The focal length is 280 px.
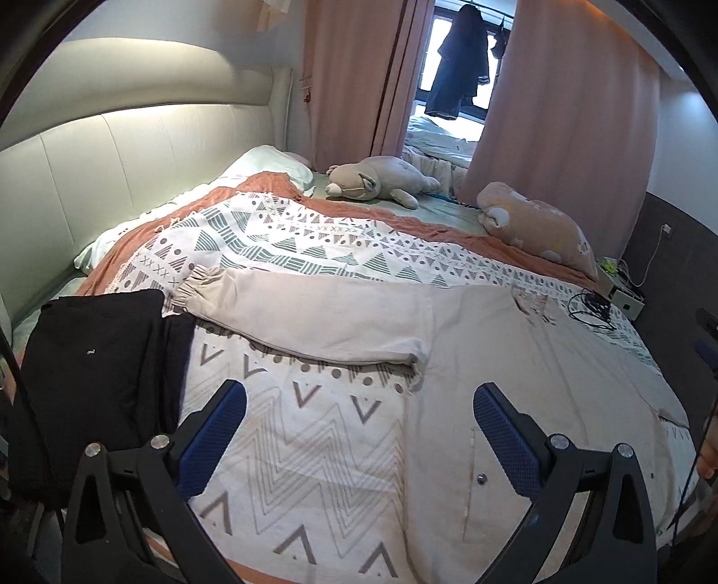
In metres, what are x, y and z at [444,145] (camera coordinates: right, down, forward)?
(0.552, -1.010, 1.489)

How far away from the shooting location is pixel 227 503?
19.6cm

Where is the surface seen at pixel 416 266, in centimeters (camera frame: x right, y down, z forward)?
(14.8, -9.7, 68.6)

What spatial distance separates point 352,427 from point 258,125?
57.79 inches

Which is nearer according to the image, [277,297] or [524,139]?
[277,297]

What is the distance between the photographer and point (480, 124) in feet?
5.737

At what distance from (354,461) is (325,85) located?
1.694 meters

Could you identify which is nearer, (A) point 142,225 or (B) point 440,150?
(A) point 142,225

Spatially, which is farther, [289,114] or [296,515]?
[289,114]

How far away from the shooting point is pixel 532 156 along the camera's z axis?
112.9cm

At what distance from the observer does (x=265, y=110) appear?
1.193 m

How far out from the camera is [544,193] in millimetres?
1222

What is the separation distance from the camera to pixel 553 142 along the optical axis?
103.0cm

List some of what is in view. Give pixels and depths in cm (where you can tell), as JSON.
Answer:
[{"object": "padded headboard", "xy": [134, 157]}, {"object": "large beige jacket", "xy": [530, 386], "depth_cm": 40.0}, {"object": "folded black garment", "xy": [90, 368]}, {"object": "patterned bedspread", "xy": [313, 431], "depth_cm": 29.0}]

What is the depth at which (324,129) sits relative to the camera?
1354 mm

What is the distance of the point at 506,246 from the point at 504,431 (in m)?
1.010

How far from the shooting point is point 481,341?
48.1 centimetres

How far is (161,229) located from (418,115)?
180.3cm
